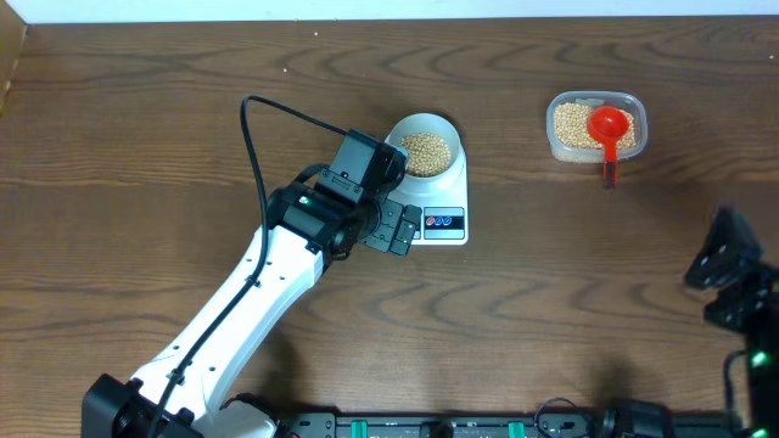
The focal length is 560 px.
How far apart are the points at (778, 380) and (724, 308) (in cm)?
6.7
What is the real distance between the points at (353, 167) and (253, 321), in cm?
19.1
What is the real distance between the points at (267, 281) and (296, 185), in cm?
10.7
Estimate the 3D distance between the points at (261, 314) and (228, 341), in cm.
3.4
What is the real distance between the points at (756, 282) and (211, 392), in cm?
43.2
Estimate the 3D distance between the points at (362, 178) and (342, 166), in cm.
2.4
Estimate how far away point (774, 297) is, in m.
0.432
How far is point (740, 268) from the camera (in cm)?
44.6
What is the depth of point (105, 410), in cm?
40.0
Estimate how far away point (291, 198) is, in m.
0.524
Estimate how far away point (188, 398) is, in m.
0.412
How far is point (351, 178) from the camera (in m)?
0.567
